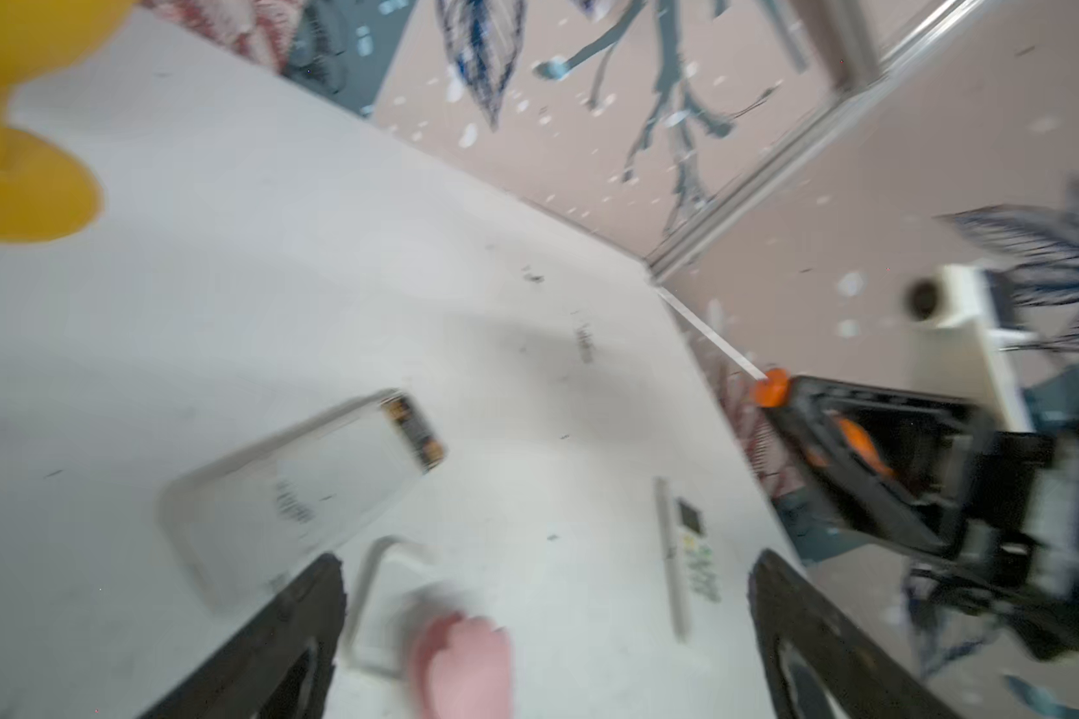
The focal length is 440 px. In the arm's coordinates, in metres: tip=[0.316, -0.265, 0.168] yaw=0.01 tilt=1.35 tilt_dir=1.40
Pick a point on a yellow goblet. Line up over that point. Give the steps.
Yellow goblet: at (25, 4)
Where the gripper would land: (287, 697)
Gap right in the image ≈ -0.180 m
Gap up in the image ≈ 0.140 m
Image right, in the arm's axes = (cos(yaw), sin(yaw)) = (cos(0.01), sin(0.01)) = (1.000, 0.010)
Image up, in the arm's axes = (-sin(yaw), cos(yaw)) = (-0.010, 1.000)
Move = gap right × image right + gap up × image up = -0.180 × (1.000, 0.010) + 0.140 × (-0.010, 1.000) = (-0.181, 0.138) m
Target = tip + move = (0.316, -0.265) + (-0.181, 0.138) = (0.135, -0.127) m
Length of the move = √((-0.181)² + 0.138²) = 0.228 m
Already lined up (within 0.02 m)? 0.228 ≥ 0.02, so no
